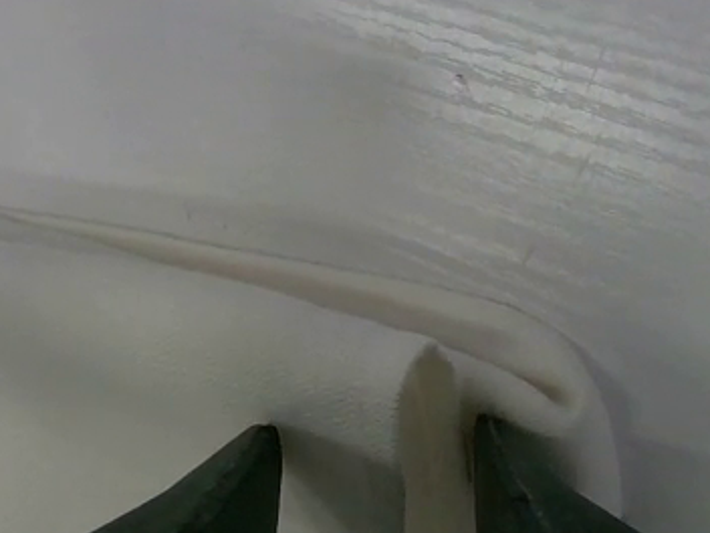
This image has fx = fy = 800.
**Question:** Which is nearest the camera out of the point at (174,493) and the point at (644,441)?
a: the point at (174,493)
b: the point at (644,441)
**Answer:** a: the point at (174,493)

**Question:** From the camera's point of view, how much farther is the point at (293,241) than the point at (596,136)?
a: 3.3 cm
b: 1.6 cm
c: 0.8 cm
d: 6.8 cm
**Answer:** a: 3.3 cm

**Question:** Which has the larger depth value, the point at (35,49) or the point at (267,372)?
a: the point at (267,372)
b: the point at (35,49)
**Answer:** b: the point at (35,49)

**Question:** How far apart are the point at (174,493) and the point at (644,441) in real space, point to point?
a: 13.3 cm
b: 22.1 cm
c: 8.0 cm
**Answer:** c: 8.0 cm

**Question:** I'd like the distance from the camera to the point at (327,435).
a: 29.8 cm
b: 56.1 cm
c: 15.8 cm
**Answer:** c: 15.8 cm

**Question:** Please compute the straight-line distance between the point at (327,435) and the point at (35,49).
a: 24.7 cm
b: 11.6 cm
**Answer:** b: 11.6 cm

